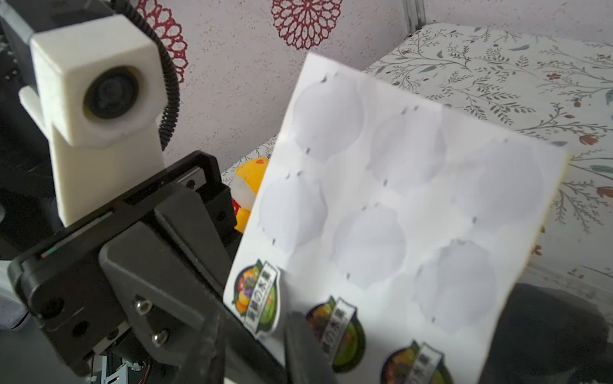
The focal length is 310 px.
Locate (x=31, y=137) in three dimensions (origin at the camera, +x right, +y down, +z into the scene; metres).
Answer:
(-0.135, -0.024, 0.129)

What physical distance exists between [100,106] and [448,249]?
0.329 feet

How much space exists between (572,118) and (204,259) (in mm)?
513

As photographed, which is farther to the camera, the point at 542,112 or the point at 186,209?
the point at 542,112

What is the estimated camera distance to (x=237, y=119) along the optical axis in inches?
26.89

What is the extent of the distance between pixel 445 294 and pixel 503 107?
501 mm

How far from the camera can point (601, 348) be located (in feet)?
0.836

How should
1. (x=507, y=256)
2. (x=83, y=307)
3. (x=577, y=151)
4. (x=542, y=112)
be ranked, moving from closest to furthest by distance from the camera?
(x=507, y=256) < (x=83, y=307) < (x=577, y=151) < (x=542, y=112)

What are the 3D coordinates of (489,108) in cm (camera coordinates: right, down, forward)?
(26.9, -12.1, 50.9)

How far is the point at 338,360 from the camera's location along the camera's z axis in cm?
9.5

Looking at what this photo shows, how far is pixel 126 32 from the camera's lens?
7.6 cm

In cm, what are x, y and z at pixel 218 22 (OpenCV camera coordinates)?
(-17.3, -31.1, 55.9)

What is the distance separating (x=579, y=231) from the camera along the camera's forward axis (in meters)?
0.366

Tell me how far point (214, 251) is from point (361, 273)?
0.185 feet

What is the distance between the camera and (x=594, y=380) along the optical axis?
227 millimetres

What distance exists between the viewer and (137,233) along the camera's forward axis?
114 mm

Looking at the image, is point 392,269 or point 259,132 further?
point 259,132

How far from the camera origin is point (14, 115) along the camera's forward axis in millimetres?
121

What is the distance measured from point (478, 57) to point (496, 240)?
615mm

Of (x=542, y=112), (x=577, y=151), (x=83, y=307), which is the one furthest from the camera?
(x=542, y=112)

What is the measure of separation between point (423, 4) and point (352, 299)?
825 millimetres

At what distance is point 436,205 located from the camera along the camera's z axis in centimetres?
9.0

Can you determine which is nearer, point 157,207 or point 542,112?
point 157,207
